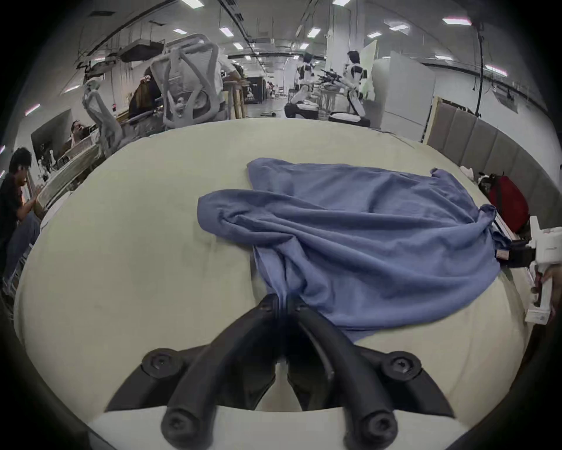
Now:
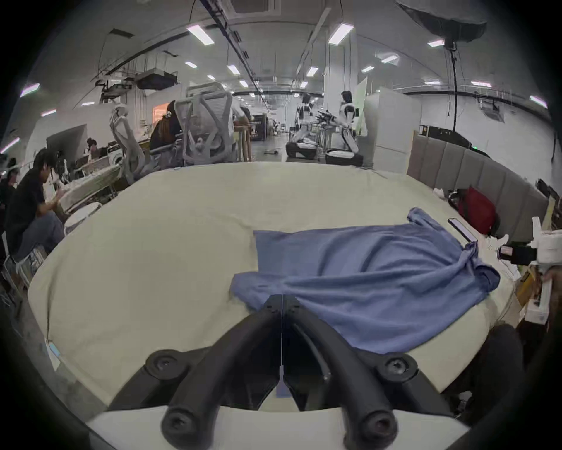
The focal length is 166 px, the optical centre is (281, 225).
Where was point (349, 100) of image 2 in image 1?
[357, 61]
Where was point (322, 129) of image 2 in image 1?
[325, 91]
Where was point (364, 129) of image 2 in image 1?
[371, 93]
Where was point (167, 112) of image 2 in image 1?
[145, 77]
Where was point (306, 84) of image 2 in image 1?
[306, 46]
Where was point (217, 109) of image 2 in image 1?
[201, 64]
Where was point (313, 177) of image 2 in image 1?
[324, 134]
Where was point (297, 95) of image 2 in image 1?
[296, 57]
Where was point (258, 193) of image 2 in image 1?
[242, 155]
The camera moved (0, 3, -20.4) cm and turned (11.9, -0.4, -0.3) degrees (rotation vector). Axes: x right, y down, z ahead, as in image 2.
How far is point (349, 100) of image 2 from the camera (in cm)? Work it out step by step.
In image 1: (357, 61)
Lens distortion: too large to triangulate
Depth ≈ 229.9 cm
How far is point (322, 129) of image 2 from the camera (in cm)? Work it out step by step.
In image 1: (325, 91)
Lens distortion: too large to triangulate
Depth ≈ 344.9 cm
